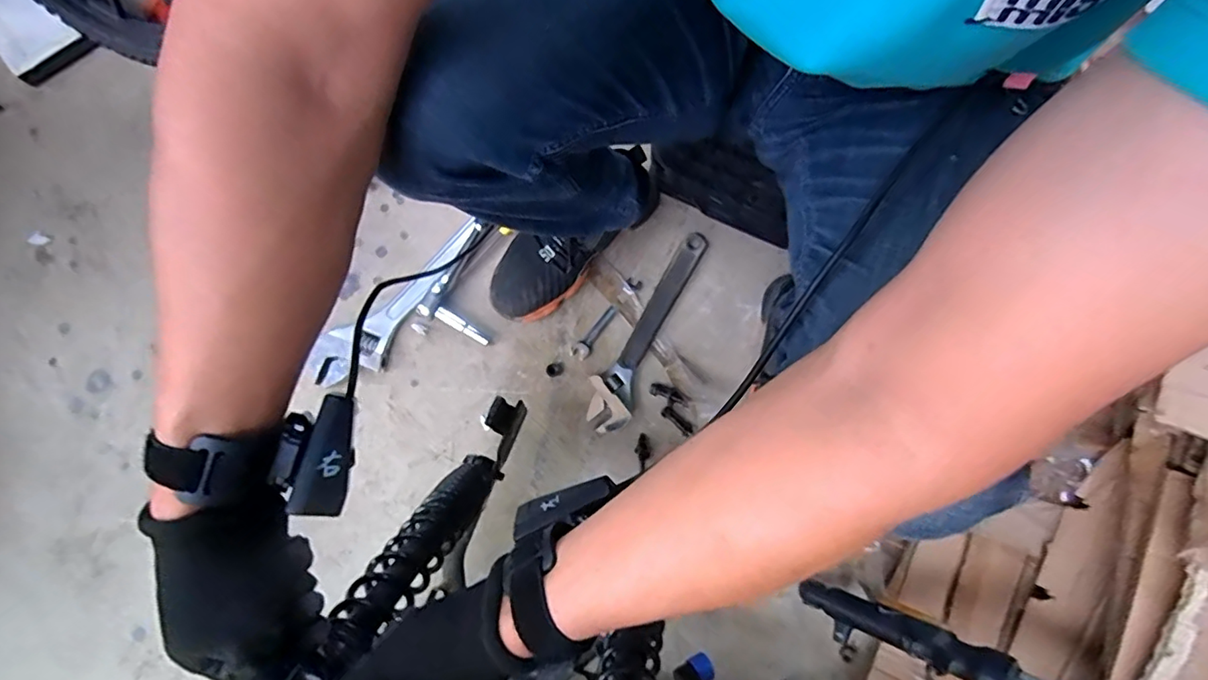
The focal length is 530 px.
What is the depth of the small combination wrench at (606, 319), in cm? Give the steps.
Edges: (639, 280), (575, 357)
Actual size across the line of sight ≈ 13.7 cm
Size in the image = √((639 − 575)² + (357 − 280)²) = 100 px
Distance = focal length × actual size ÷ size in the image = 530 × 13.7 ÷ 100 = 72.6 cm
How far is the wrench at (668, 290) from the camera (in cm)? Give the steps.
Edges: (690, 234), (599, 434)
Actual size across the line of sight ≈ 29.8 cm
Size in the image = √((690 − 599)² + (434 − 234)²) = 220 px
Distance = focal length × actual size ÷ size in the image = 530 × 29.8 ÷ 220 = 71.8 cm
